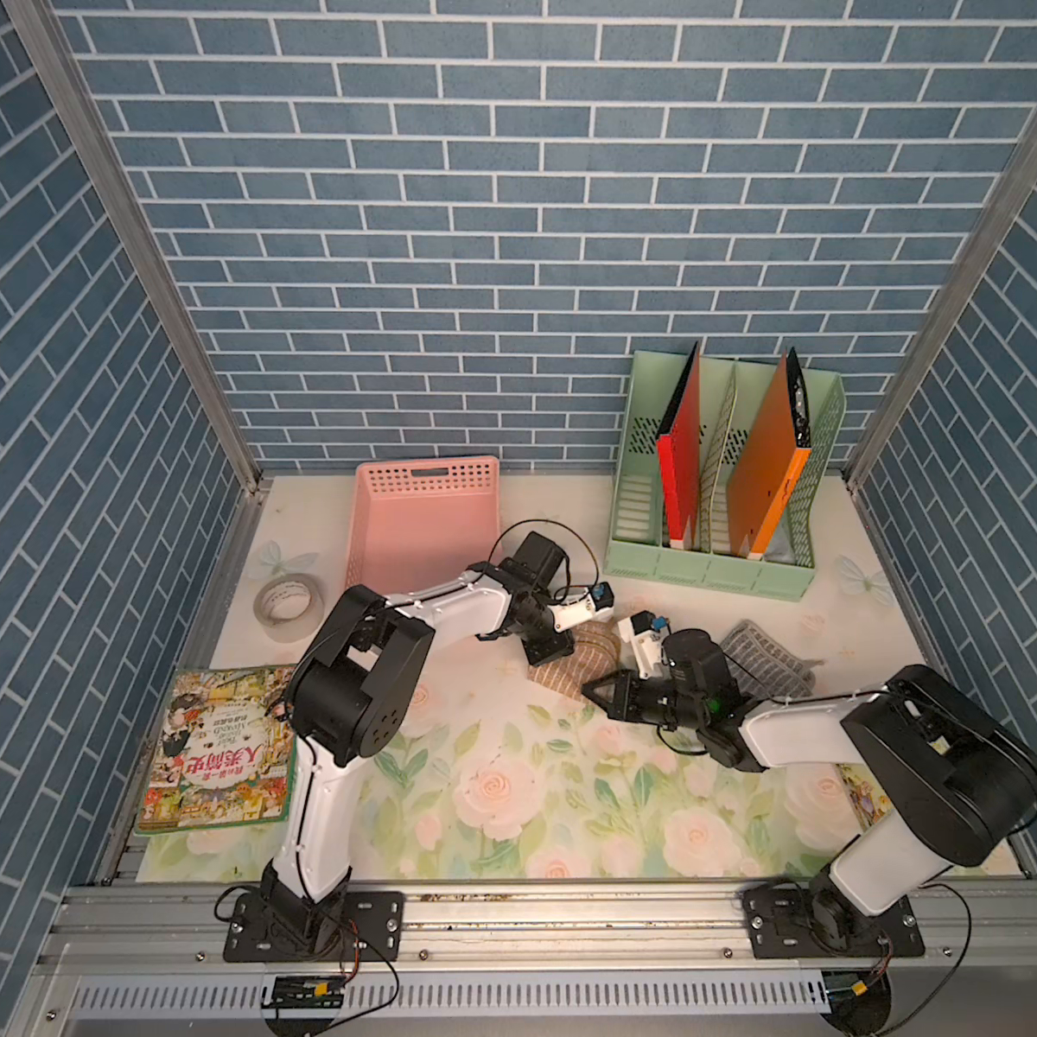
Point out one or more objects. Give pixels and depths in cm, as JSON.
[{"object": "green file organizer rack", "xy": [731, 393], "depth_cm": 105.1}, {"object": "small black controller board", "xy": [286, 989], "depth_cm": 72.6}, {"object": "aluminium rail frame", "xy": [473, 958], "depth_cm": 73.8}, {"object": "red folder", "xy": [678, 437], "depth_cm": 88.8}, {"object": "orange folder", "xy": [766, 473], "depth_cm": 86.5}]
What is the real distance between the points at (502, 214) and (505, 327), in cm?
17.9
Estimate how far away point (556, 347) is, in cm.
105.7
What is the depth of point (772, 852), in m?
0.809
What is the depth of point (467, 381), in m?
1.105
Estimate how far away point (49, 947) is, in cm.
74.2
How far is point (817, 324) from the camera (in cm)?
102.4
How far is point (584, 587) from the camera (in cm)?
88.3
